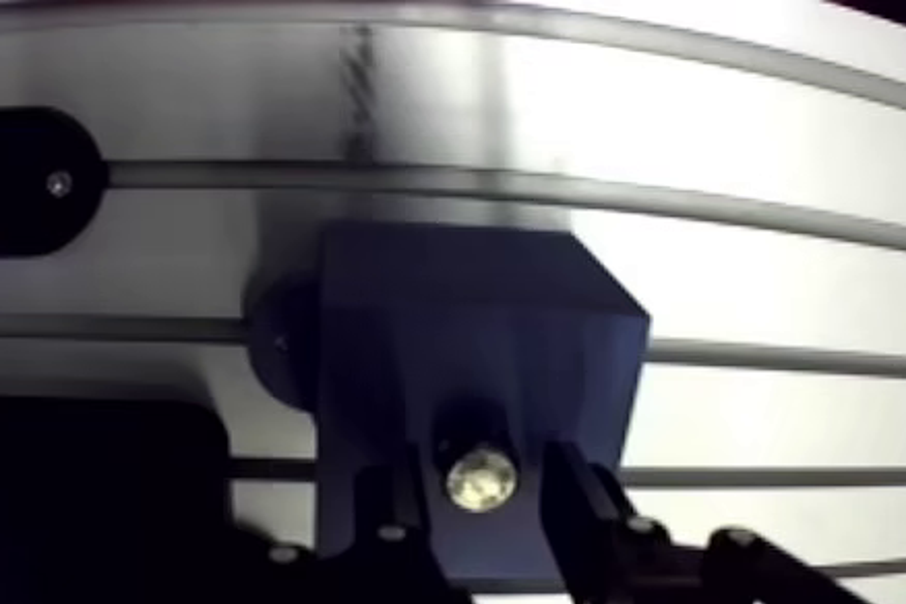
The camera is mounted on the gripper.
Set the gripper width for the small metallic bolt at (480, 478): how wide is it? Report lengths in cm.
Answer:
About 1.6 centimeters.
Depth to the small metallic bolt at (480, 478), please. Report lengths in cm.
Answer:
About 17.6 centimeters.
